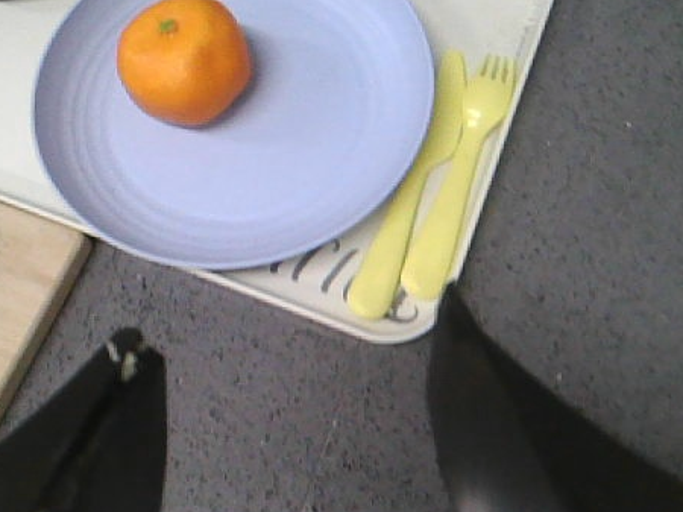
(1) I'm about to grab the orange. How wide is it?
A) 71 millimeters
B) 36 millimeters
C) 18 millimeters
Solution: A
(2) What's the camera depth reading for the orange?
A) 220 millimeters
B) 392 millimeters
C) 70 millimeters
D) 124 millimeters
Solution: B
